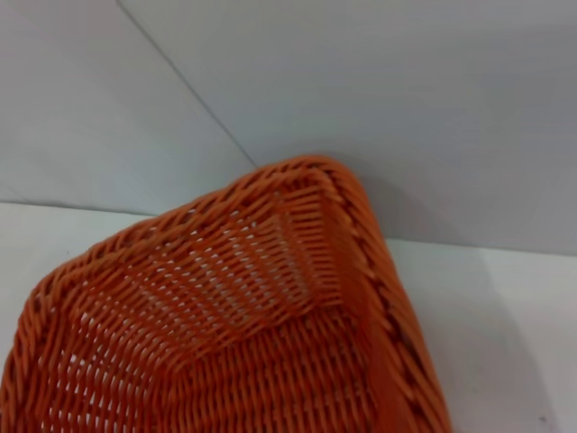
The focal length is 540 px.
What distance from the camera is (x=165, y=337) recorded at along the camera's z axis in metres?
0.333

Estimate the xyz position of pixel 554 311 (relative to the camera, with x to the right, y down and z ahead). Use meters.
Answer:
(0.124, 0.045, 0.263)

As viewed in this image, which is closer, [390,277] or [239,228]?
[390,277]

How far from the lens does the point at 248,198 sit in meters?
0.280

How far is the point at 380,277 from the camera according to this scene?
21.5 centimetres

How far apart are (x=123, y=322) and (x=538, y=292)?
227mm

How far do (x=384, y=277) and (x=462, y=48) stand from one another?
0.291 ft

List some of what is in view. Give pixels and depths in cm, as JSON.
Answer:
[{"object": "basket", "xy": [235, 343], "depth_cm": 33.6}]

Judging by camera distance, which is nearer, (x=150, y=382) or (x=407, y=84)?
(x=407, y=84)

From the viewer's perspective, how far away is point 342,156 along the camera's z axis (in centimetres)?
27.9

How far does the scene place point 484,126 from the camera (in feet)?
0.728

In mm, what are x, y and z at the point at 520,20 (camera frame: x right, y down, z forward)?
(72, -63, 176)

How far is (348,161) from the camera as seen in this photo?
28.1 centimetres

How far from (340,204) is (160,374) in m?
0.171

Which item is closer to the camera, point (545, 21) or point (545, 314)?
point (545, 21)

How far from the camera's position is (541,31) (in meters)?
0.177

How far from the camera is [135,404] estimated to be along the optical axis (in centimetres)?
32.2
